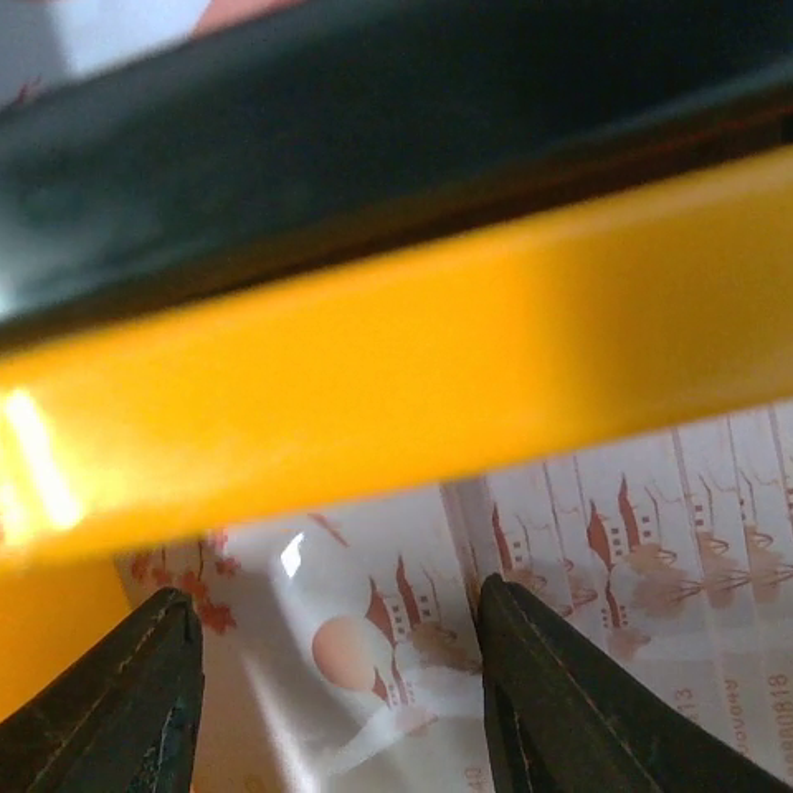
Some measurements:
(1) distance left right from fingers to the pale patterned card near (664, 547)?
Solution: The lateral move that lines the hand up with the pale patterned card near (664, 547) is 47 mm to the right.
